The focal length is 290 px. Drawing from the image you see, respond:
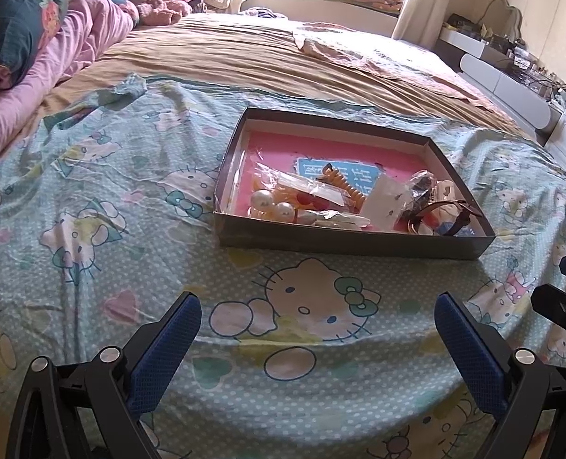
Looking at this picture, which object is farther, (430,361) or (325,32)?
(325,32)

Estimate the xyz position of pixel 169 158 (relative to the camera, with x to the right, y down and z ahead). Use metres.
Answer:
(-0.147, -0.089, 0.342)

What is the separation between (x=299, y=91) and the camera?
0.567m

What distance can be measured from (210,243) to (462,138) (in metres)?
0.534

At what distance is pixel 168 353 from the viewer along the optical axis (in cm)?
8.6

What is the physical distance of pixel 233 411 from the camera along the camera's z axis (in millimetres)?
163

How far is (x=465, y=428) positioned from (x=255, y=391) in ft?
0.593

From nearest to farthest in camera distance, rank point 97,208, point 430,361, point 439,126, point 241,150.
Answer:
point 430,361
point 97,208
point 241,150
point 439,126

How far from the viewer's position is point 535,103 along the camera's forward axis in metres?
1.104

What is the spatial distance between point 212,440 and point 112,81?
0.727 metres

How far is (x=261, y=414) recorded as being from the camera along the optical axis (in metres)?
0.162

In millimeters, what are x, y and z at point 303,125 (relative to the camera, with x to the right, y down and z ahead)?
(28, -155, 407)

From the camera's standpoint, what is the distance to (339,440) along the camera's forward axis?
14.7 centimetres

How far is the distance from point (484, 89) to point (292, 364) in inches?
90.87

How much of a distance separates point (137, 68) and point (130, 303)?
26.42 inches

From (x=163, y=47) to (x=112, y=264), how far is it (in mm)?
842

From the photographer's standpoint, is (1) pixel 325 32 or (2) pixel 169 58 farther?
(1) pixel 325 32

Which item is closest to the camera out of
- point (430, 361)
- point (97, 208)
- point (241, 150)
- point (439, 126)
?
point (430, 361)

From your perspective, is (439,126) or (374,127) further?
(439,126)

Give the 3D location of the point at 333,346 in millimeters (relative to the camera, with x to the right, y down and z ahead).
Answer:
(36, 89, 203)

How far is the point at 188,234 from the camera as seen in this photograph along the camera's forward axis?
265 millimetres

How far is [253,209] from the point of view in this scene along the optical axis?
0.260 meters

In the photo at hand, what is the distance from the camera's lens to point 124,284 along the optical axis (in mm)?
217
